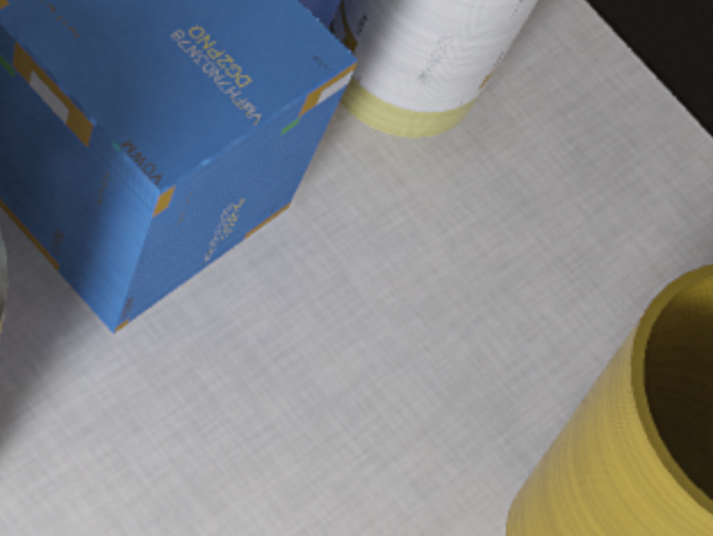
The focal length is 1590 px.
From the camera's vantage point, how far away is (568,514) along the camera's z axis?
1.309ft

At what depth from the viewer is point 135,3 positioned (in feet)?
1.310

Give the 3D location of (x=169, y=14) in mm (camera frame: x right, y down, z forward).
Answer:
(-47, -64, 401)

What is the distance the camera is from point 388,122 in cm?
49.6

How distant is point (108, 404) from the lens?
43.3 centimetres

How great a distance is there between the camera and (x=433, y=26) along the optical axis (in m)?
0.453

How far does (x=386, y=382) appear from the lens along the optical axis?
1.510ft

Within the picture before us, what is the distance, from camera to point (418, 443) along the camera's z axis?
1.489ft

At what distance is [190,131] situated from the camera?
386 millimetres

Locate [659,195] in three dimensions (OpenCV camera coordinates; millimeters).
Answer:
(98, -24, 519)

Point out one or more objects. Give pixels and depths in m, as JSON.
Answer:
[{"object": "box", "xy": [80, 17], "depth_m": 0.393}]
